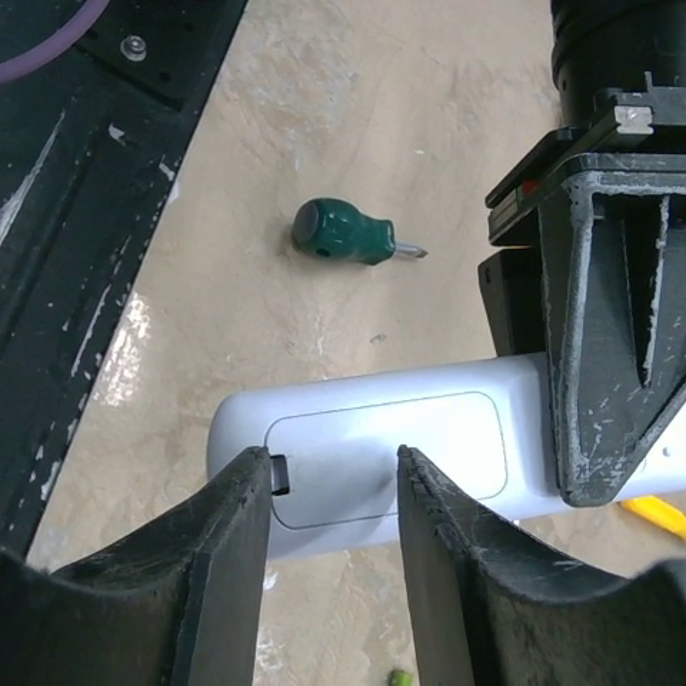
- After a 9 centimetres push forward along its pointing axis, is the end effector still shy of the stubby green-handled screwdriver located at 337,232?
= yes
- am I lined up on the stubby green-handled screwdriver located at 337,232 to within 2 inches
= no
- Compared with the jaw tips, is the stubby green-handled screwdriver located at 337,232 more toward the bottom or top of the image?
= top
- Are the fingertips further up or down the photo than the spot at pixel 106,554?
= up
